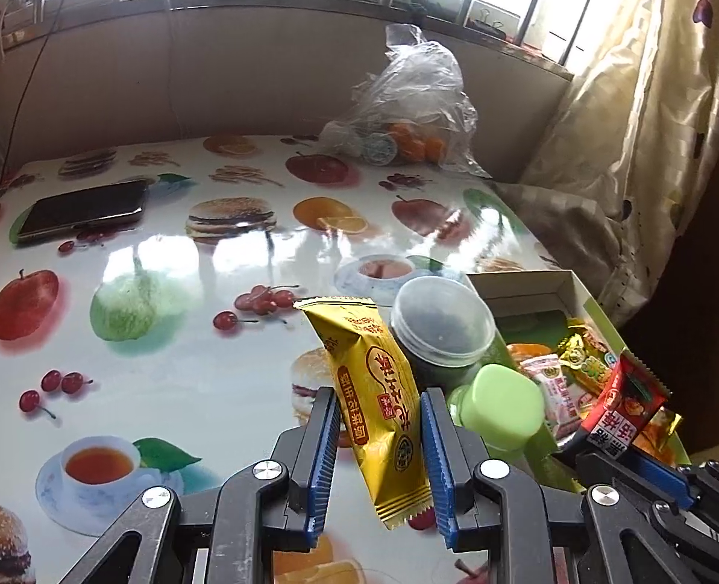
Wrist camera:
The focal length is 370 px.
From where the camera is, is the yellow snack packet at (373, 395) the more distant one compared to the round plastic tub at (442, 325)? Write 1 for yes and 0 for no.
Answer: 0
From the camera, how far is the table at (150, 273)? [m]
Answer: 0.285
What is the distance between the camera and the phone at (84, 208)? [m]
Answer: 0.313
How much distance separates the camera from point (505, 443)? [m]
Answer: 0.182
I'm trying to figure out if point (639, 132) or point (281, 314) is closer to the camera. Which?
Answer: point (281, 314)
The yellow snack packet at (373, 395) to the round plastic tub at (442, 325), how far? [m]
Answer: 0.131
